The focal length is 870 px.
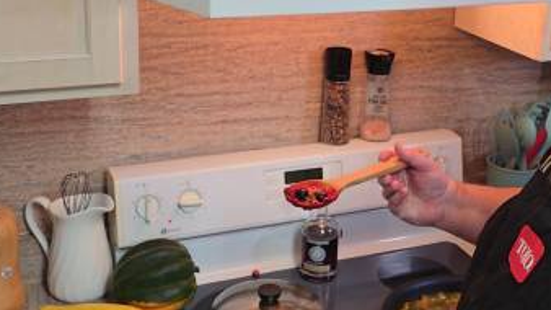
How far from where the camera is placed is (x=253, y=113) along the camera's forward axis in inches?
72.0

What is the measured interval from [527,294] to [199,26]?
869mm

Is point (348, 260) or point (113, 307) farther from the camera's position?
point (348, 260)

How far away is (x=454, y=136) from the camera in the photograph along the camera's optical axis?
1.98 metres

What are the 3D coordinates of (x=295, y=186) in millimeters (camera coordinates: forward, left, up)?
(1560, -37, -56)

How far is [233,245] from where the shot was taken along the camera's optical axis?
1834 millimetres

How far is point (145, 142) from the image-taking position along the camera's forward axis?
1.76 metres

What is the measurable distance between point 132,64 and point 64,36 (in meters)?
0.11

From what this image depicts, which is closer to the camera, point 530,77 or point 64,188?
point 64,188

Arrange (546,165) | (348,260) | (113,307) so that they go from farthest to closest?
(348,260), (113,307), (546,165)

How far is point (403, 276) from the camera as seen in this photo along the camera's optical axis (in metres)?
1.85

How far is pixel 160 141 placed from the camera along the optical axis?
1775 mm

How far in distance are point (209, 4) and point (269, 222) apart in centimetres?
79

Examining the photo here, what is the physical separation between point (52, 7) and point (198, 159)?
0.61m

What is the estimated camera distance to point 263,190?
1799 millimetres

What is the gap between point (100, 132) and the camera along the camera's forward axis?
1724mm

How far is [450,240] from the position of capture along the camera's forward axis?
1.99 metres

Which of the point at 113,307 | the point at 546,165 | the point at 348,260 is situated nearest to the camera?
the point at 546,165

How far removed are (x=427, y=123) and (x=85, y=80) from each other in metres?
0.95

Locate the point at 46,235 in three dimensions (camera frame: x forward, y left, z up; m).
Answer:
(1.72, 0.44, -0.16)

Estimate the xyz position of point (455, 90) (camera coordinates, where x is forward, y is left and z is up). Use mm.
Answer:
(2008, -420, 150)

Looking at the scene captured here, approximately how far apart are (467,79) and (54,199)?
3.13 feet

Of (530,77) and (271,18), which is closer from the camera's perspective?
(271,18)
